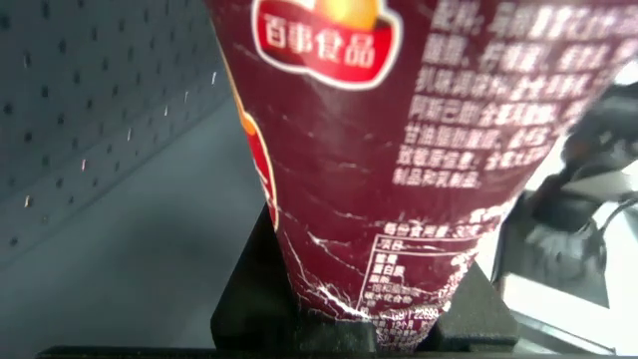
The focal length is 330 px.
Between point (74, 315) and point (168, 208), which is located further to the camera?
point (168, 208)

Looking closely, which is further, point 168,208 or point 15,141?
point 168,208

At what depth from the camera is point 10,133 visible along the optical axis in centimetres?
21.6

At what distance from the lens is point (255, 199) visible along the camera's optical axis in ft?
1.109

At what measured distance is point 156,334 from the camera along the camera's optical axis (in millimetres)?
236

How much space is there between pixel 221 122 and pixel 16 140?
20.5 cm

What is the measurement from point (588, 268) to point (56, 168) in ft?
2.087

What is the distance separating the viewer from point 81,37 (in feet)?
0.738

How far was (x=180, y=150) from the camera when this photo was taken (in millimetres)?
355

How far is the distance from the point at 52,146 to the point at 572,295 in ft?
1.968

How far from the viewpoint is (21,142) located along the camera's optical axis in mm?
225

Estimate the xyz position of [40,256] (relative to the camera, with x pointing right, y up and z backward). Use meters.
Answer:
(-0.221, -0.057, -0.255)

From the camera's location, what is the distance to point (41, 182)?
24.9 centimetres

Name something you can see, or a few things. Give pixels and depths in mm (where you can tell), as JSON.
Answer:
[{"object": "grey shelf", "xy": [150, 260], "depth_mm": 272}, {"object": "pegboard", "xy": [69, 119], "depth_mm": 248}, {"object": "maroon can", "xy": [400, 150]}]

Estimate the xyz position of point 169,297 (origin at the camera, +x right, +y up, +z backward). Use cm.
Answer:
(-11.8, -9.0, -25.6)

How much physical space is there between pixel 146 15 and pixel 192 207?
169mm

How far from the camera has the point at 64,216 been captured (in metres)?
0.275

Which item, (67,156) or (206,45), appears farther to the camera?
(206,45)
